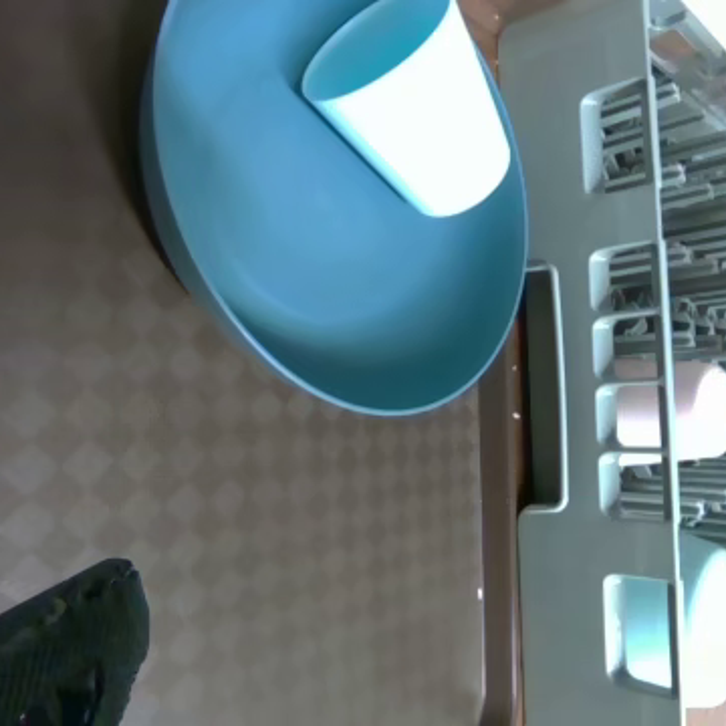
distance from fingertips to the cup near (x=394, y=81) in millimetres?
231 millimetres
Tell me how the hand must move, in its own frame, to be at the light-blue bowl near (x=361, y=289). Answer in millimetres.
45 millimetres left, 36 millimetres down and 233 millimetres forward
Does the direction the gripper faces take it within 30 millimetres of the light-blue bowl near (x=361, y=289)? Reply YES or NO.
NO
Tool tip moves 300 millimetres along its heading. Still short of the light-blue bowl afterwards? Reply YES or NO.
NO
